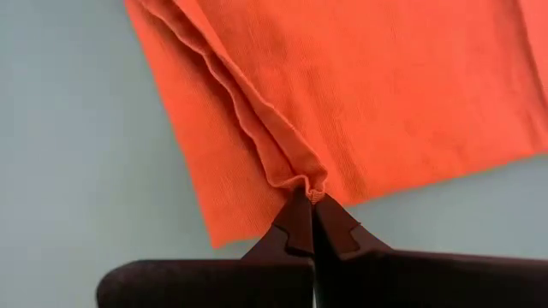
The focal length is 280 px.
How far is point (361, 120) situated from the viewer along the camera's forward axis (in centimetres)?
15.2

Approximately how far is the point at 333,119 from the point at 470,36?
0.094 meters

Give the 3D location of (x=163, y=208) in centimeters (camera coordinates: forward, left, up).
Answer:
(15.2, 6.2, -2.9)

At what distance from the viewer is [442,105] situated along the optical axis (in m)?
0.156

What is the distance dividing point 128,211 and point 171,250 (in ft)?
0.104

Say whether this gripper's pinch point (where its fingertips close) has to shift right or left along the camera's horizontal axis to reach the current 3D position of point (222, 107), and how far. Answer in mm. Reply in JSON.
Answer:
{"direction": "left", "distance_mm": 40}

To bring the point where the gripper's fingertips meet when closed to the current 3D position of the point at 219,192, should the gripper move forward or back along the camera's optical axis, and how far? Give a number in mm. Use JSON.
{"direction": "forward", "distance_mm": 42}

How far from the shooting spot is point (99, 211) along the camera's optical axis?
0.151 meters

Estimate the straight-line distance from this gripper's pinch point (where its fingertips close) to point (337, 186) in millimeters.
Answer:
48

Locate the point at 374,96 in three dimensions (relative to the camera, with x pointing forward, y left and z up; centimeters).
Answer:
(15.4, -5.4, 3.3)

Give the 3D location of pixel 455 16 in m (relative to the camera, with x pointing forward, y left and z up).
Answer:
(0.156, -0.102, 0.079)

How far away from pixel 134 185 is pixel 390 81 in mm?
153

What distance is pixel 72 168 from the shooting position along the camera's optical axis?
0.150m

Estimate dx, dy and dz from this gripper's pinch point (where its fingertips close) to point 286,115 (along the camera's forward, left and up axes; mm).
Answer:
(41, 5, 40)

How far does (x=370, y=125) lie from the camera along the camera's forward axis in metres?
0.153

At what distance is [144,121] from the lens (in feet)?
0.498

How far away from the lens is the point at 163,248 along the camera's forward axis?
152mm

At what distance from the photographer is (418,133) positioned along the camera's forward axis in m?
0.155

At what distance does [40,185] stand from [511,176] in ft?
0.881

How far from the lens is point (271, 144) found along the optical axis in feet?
0.483

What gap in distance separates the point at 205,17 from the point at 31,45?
0.095 meters

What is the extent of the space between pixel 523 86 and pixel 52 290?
0.290m
